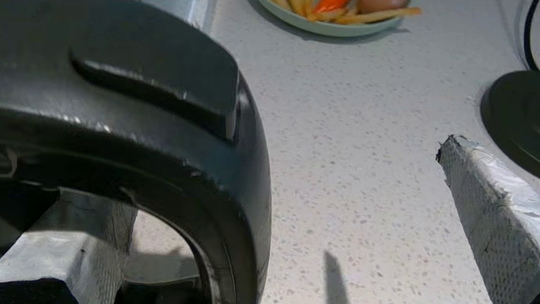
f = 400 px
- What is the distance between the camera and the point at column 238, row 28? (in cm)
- 43.2 cm
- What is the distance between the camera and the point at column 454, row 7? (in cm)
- 51.9 cm
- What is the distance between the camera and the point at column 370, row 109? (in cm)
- 38.3 cm
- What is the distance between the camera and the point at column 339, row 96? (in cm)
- 38.8 cm
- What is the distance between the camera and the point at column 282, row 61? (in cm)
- 40.9 cm
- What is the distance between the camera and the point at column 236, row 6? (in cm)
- 45.7 cm
